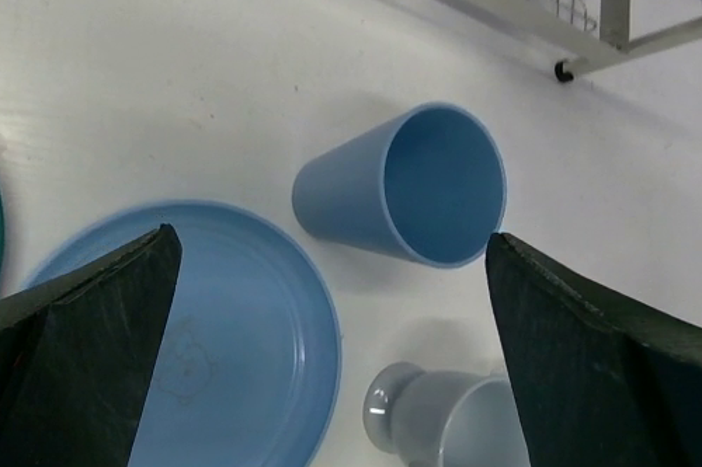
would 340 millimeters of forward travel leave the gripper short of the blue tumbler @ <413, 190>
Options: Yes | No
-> No
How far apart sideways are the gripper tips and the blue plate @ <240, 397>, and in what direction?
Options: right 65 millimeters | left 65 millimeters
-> left 65 millimeters
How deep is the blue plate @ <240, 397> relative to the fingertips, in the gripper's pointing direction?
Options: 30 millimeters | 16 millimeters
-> 30 millimeters
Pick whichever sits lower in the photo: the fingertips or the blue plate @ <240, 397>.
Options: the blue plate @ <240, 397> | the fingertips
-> the blue plate @ <240, 397>
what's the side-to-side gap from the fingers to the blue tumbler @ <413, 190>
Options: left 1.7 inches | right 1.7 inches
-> right 1.7 inches
